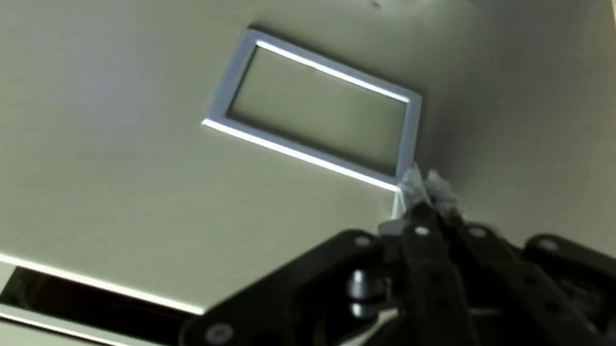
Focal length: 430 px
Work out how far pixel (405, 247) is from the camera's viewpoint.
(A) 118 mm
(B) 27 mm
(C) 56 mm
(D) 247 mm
(A)
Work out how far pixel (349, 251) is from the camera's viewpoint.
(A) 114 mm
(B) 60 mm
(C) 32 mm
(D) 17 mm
(A)
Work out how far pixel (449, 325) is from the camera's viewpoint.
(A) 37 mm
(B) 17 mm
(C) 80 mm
(C)
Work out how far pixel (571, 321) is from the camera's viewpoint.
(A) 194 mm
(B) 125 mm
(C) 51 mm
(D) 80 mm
(D)
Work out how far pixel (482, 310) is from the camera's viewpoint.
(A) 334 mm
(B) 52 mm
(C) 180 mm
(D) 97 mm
(D)
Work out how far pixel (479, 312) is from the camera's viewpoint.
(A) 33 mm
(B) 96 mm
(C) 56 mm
(B)
